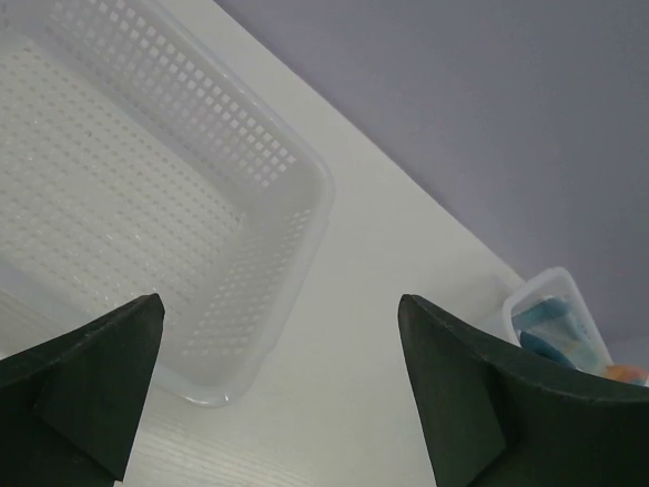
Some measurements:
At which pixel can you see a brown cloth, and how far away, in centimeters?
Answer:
There isn't a brown cloth in this view.
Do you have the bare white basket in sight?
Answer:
Yes.
